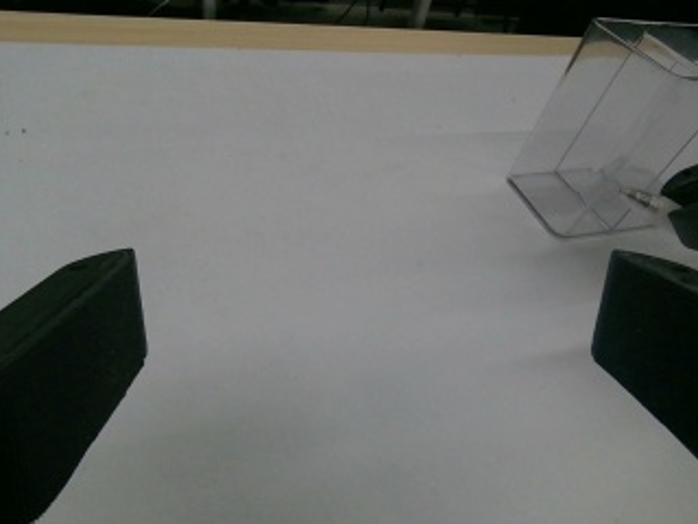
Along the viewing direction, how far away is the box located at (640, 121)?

Roughly 222 mm

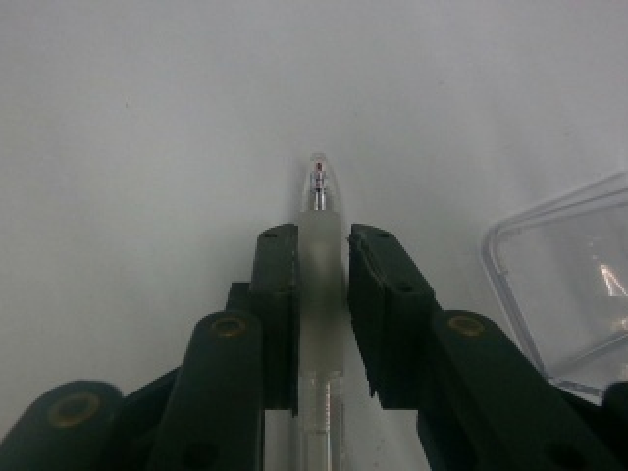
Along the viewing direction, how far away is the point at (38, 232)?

Roughly 101 mm

